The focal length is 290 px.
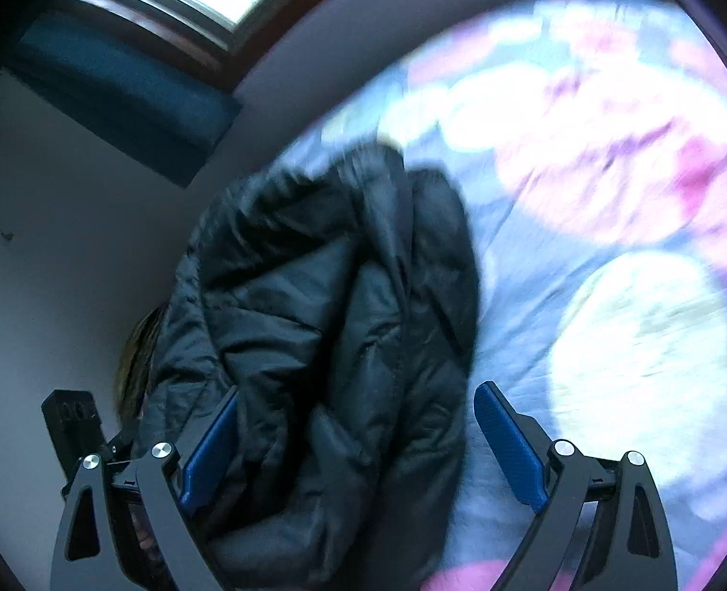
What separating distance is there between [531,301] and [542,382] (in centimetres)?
4.0

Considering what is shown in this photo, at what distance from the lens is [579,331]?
0.107m

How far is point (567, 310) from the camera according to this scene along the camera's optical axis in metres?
0.115

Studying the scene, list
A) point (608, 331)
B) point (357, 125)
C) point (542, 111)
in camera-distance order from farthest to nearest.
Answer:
point (357, 125) > point (542, 111) > point (608, 331)

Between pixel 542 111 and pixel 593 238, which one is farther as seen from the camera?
pixel 542 111

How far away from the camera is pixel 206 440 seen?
71 millimetres

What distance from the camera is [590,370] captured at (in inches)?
3.80

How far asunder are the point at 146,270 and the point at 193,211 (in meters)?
0.487

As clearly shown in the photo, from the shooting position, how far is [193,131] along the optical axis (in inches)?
24.34

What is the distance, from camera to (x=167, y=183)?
2.790ft

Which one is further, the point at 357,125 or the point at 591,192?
the point at 357,125

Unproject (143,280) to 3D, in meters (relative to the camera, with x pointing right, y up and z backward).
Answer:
(-1.054, 0.086, -1.111)

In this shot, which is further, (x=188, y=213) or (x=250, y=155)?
(x=188, y=213)

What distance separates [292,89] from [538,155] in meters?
0.696

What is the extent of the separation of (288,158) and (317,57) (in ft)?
1.053

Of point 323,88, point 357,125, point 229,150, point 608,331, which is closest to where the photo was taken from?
point 608,331

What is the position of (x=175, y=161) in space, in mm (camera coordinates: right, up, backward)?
(-565, 410, -680)

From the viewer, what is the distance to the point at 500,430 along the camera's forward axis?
8.2 centimetres

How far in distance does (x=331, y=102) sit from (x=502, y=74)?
561 mm

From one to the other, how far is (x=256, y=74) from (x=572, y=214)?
0.804 m

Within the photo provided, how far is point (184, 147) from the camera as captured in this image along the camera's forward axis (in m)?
0.650

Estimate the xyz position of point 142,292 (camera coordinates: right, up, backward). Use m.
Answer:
(-1.041, 0.024, -1.088)

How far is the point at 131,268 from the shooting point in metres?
1.059
